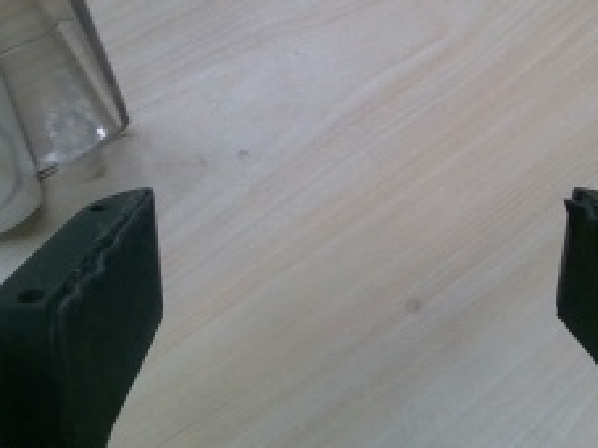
Along the camera's viewing axis, the surface at (443, 301) is 8.5 in out.
Along the camera's viewing axis, the surface at (1, 156) is 5.6 in out.
Along the camera's viewing axis, the surface at (591, 51) is 9.5 in out.
Along the camera's viewing axis, the surface at (525, 104) is 9.1 in out.
Along the camera's viewing axis, the surface at (425, 143) is 8.7 in out.
Along the camera's viewing axis, the surface at (30, 220) is 7.6 in out.
The camera is separated from the surface at (75, 393) by 2.7 in.
